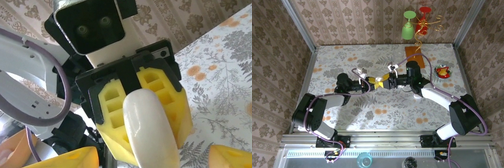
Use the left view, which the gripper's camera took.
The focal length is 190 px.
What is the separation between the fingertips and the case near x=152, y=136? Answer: approximately 0.013 m
